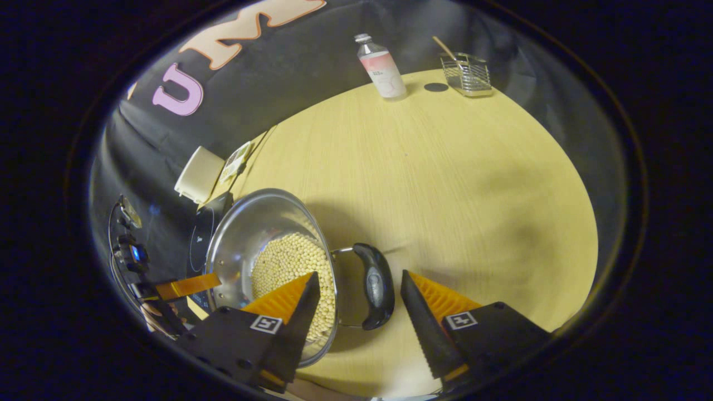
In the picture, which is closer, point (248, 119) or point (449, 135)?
point (449, 135)

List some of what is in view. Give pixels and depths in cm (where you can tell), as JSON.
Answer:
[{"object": "pot", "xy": [250, 228], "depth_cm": 25.6}, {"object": "bottle", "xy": [381, 67]}, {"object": "dark disc", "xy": [435, 87], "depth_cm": 28.3}, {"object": "wire basket", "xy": [468, 72]}]

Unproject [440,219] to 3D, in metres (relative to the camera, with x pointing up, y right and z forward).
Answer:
(-0.017, 0.091, 0.180)

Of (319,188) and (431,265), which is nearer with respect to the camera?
(431,265)

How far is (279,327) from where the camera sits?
0.060 meters

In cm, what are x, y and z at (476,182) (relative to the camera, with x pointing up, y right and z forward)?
(3.0, 14.1, 17.5)

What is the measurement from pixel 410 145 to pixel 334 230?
17.7cm

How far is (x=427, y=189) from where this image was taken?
0.202 m

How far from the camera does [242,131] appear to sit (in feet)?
1.721

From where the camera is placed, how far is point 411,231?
0.623 ft

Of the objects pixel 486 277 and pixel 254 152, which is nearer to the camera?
pixel 486 277

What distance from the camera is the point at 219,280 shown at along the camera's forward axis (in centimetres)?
22.0

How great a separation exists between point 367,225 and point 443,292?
0.435 ft

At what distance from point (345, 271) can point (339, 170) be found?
0.175 metres

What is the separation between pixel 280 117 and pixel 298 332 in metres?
0.646

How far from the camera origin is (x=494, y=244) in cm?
14.0

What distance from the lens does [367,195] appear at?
237mm

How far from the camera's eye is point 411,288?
0.379ft
